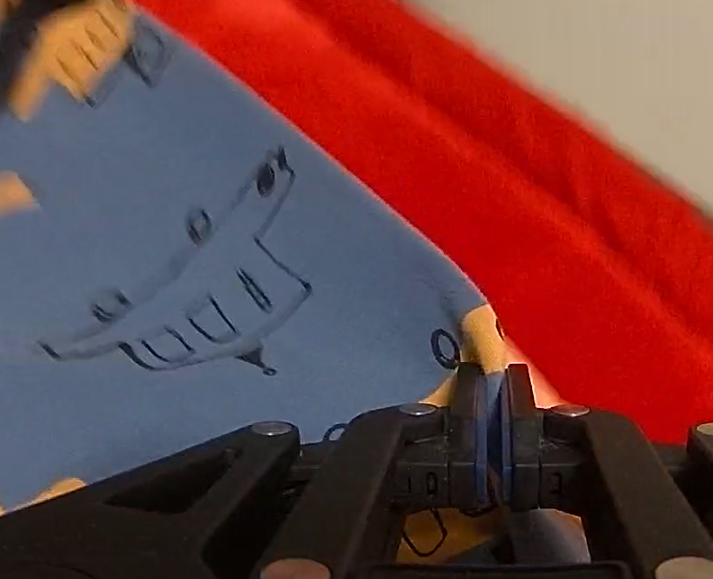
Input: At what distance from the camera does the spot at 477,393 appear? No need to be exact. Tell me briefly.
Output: The spot at 477,393 sits about 120 millimeters away.
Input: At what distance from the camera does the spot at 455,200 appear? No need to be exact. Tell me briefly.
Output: The spot at 455,200 sits about 241 millimeters away.
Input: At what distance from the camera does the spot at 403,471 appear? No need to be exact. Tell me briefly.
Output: The spot at 403,471 sits about 95 millimeters away.
